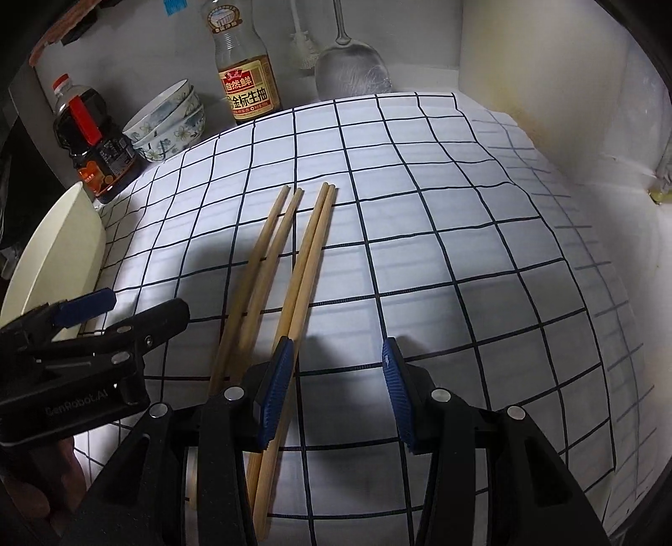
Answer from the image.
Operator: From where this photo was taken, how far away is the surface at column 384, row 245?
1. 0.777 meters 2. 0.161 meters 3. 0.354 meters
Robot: 2. 0.161 meters
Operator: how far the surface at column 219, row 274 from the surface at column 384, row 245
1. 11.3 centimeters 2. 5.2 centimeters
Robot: 1. 11.3 centimeters
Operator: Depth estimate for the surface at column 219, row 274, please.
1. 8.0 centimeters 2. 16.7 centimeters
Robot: 2. 16.7 centimeters
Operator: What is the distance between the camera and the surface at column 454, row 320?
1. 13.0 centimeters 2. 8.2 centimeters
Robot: 1. 13.0 centimeters
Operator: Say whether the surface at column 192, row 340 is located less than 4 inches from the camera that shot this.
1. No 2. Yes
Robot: 1. No
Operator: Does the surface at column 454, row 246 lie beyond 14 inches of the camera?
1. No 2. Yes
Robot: 1. No
